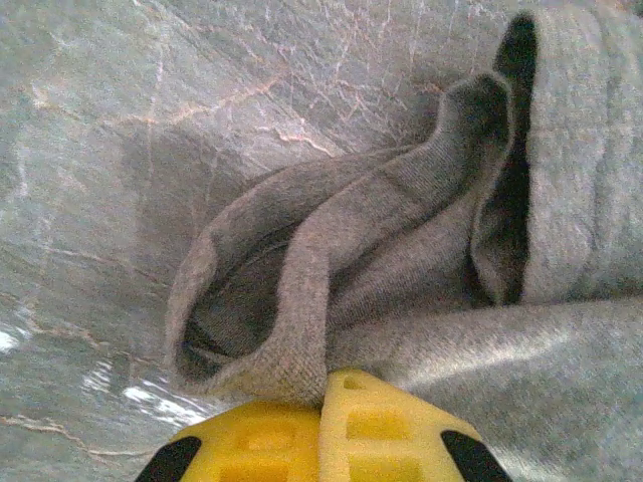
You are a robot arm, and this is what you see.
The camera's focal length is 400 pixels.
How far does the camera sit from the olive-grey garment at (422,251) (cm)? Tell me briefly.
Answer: Approximately 11.6cm.
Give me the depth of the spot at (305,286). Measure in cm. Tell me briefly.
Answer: About 9.3cm from the camera.
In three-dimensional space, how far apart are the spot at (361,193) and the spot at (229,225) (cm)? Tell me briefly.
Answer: I'd say 3.8cm.
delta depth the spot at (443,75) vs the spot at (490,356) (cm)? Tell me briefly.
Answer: Around 2.4cm deeper.
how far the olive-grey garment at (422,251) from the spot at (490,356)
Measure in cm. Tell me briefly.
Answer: 3.4cm
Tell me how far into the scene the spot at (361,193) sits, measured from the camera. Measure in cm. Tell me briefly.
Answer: 11.4cm, roughly.
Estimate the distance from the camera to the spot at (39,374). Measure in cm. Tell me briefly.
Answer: About 10.4cm from the camera.
